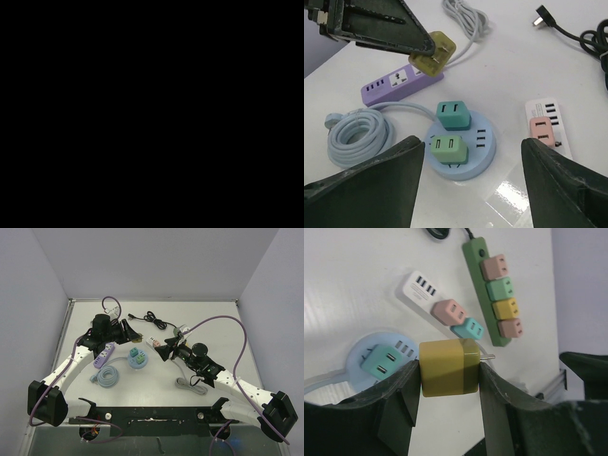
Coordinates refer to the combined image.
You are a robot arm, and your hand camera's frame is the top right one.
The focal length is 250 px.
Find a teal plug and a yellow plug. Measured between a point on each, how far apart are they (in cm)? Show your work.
Teal plug: at (452, 115), depth ≈ 34.3 cm
Yellow plug: at (441, 45), depth ≈ 23.5 cm
Gap in the image plane ≈ 6.7 cm
Depth gap = 34.3 - 23.5 = 10.8 cm
Distance = sqrt(gap in the image plane^2 + depth gap^2) = sqrt(6.7^2 + 10.8^2) = 12.7 cm
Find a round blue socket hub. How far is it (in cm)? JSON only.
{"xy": [465, 170], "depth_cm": 34.5}
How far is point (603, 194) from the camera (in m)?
0.063
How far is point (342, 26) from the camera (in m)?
0.190
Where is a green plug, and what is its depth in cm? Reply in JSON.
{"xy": [447, 149], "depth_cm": 31.6}
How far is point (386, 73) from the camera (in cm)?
53.6
